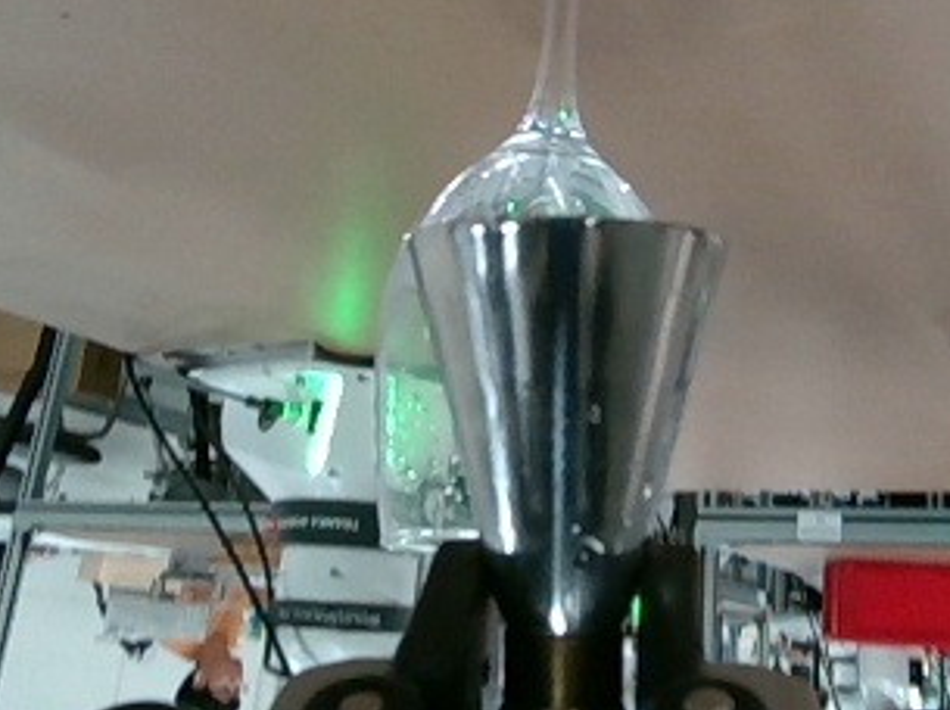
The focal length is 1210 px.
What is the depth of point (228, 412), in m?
1.017
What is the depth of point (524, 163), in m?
0.299
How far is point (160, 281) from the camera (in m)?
0.799
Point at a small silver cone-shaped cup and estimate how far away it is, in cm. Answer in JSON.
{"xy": [562, 316], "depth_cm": 13.7}
